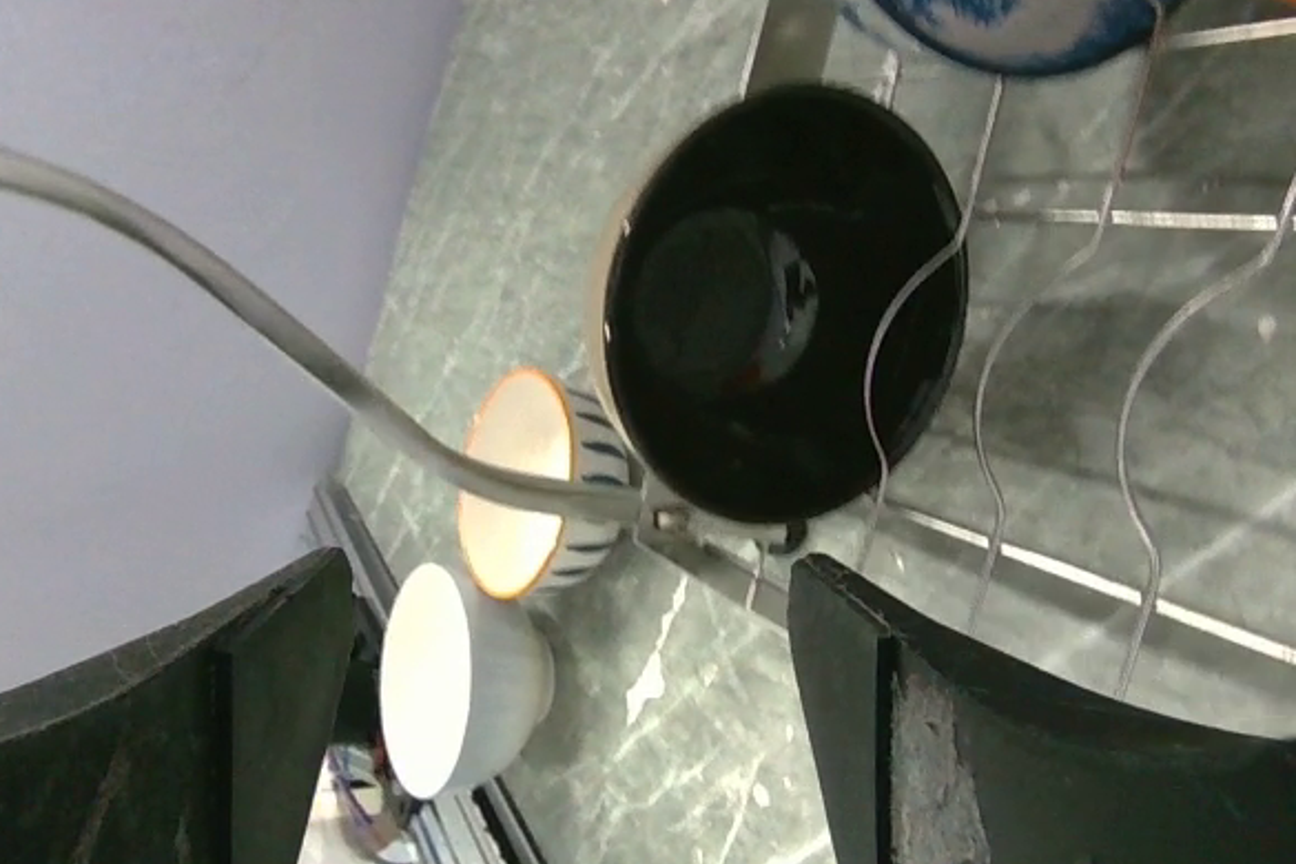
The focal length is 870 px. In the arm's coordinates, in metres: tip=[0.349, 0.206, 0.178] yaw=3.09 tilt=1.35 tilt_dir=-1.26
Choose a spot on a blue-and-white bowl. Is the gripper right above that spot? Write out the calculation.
Blue-and-white bowl: pixel (1002, 3)
Where the gripper would land: (1100, 614)
Offset right in the image: about 0.027 m, ignoring height (the point only appears left of the landing spot because of the viewpoint)
Offset up in the image: about 0.155 m
Image right, in the arm's axes = (cos(yaw), sin(yaw)) = (cos(3.09), sin(3.09)) = (-0.999, 0.052)
Image up, in the arm's axes = (-sin(yaw), cos(yaw)) = (-0.052, -0.999)
Move = offset right * image right + offset up * image up = 0.027 * (-0.999, 0.052) + 0.155 * (-0.052, -0.999) = (-0.035, -0.153) m
Goal = tip + move = (0.349, 0.206) + (-0.035, -0.153) = (0.314, 0.053) m
Distance to move = sqrt((-0.035)^2 + (-0.153)^2) = 0.157 m
Lined up (within 0.02 m)? 0.157 >= 0.02, so no
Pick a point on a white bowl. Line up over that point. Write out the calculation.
White bowl: pixel (466, 665)
Where the gripper would land: (1100, 614)
Offset right in the image: about -0.268 m
Offset up in the image: about -0.008 m
Image right, in the arm's axes = (cos(yaw), sin(yaw)) = (cos(3.09), sin(3.09)) = (-0.999, 0.052)
Image up, in the arm's axes = (-sin(yaw), cos(yaw)) = (-0.052, -0.999)
Move = offset right * image right + offset up * image up = -0.268 * (-0.999, 0.052) + (-0.008) * (-0.052, -0.999) = (0.268, -0.006) m
Goal = tip + move = (0.349, 0.206) + (0.268, -0.006) = (0.617, 0.200) m
Distance to move = sqrt(0.268^2 + (-0.006)^2) = 0.268 m
Lined up before the move (within 0.02 m)? 0.268 >= 0.02, so no
